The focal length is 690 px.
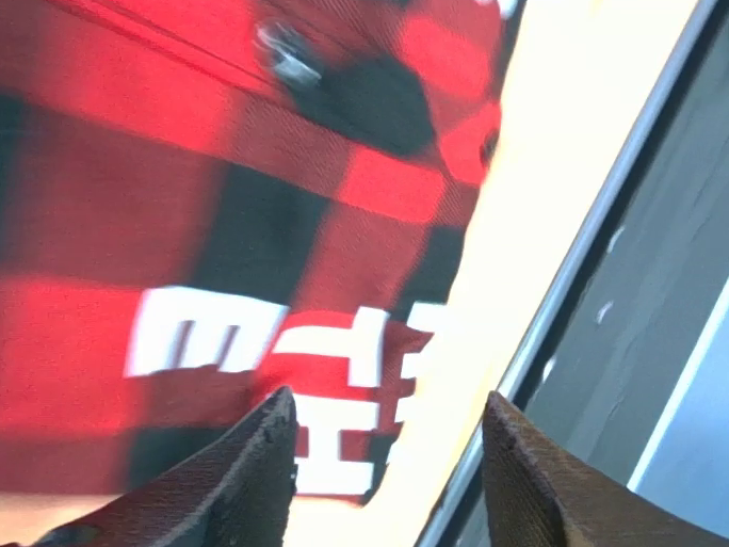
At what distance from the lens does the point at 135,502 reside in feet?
0.29

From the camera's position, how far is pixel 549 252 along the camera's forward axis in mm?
321

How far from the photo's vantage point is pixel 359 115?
0.22 m

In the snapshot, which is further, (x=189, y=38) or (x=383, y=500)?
(x=383, y=500)

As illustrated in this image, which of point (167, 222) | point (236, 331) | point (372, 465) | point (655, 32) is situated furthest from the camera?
point (655, 32)

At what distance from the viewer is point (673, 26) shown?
341 millimetres

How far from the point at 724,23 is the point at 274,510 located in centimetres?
36.5

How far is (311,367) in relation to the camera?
0.781 feet

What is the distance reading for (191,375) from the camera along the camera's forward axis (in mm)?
209

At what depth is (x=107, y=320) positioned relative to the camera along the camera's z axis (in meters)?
0.19

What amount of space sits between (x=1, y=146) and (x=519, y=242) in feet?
0.69

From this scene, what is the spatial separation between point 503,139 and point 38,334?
192 mm

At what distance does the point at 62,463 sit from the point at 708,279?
0.36 metres

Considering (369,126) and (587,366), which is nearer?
(369,126)

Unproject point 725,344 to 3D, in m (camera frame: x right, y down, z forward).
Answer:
(0.234, 0.046, 0.437)

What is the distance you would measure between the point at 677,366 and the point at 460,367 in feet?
0.59

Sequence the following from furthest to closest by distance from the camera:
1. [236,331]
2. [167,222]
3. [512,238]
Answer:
[512,238] > [236,331] > [167,222]

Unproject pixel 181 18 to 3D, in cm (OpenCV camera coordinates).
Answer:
(-4.6, -6.4, 18.0)

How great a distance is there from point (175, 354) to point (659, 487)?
34.8 centimetres

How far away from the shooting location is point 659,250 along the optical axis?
0.37m

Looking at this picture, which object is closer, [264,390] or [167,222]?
[167,222]

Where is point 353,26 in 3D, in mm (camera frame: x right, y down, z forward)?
(-3, -73, 212)

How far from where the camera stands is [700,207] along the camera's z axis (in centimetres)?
38.5
